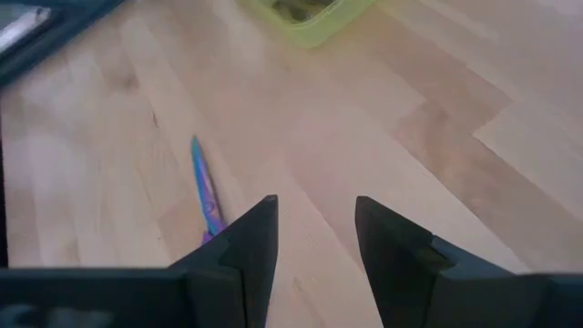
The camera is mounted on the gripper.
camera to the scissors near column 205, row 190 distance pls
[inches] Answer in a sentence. From the lens, the scissors near column 205, row 190 is about 11.6in away.
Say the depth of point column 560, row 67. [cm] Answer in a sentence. Measured from the camera, point column 560, row 67 is 24.6cm away.
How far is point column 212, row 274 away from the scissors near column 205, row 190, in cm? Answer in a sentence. Point column 212, row 274 and the scissors near column 205, row 190 sit about 24.8cm from each other.
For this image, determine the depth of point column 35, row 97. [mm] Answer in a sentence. Point column 35, row 97 has a depth from the camera of 463mm.
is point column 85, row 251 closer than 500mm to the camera Yes.
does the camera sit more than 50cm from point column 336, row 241 No.
